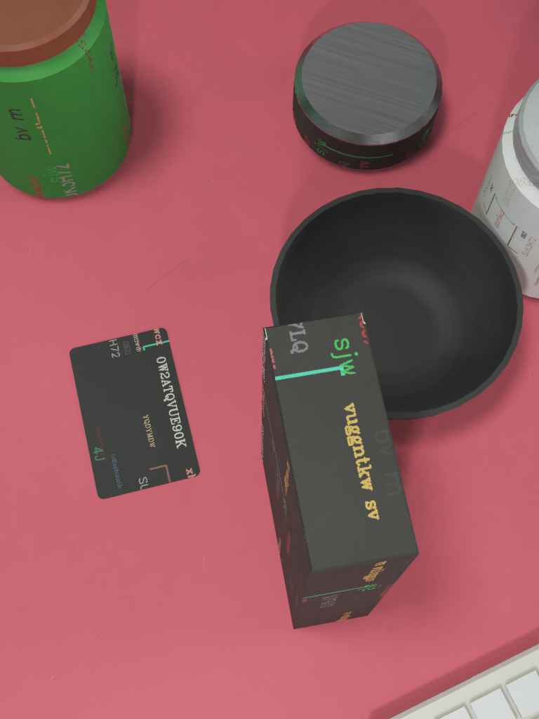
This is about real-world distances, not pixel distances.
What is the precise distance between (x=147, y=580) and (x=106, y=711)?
0.064 metres

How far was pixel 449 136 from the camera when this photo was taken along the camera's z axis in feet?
1.950

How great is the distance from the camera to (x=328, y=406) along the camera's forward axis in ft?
1.157

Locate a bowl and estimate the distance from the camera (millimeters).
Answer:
(407, 293), 552 millimeters

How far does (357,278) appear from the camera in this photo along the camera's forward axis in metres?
0.554

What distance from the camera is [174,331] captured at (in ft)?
1.793

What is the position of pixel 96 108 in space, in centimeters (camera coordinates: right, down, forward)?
(-9.0, -13.0, 51.6)

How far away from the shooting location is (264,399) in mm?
424

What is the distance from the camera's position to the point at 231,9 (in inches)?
24.67

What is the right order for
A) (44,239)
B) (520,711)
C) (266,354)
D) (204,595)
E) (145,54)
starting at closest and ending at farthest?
(266,354)
(520,711)
(204,595)
(44,239)
(145,54)

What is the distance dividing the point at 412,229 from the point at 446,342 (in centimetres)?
6.5

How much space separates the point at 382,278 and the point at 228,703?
0.238m

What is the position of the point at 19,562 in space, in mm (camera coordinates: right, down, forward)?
(-125, 102, 500)

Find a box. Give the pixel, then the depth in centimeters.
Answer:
[331, 470], 34.4 centimeters

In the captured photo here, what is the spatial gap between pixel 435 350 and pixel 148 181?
0.632 ft

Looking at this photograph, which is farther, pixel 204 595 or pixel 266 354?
pixel 204 595

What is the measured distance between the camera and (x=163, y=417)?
528 millimetres

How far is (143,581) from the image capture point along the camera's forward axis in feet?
1.631

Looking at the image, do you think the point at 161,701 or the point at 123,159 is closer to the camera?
the point at 161,701
